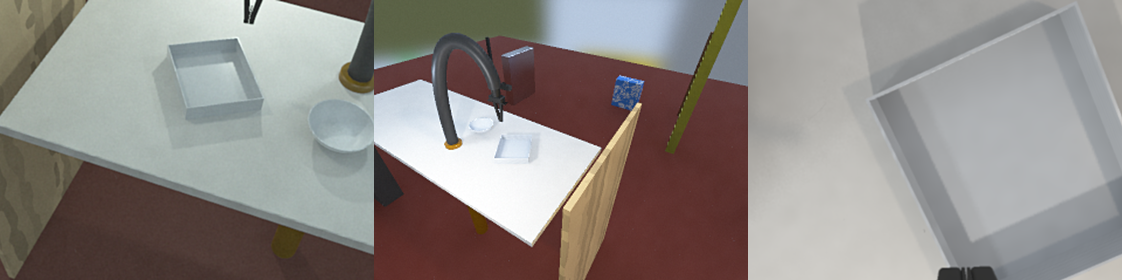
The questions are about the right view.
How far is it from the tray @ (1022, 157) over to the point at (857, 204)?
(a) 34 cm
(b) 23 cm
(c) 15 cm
c
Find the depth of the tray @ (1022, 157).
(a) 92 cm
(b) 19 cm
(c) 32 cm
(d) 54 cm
c
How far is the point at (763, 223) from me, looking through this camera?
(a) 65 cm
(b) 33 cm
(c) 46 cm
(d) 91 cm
b
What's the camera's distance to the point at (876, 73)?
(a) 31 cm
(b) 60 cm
a
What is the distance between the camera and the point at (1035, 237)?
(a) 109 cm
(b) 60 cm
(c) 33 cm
c
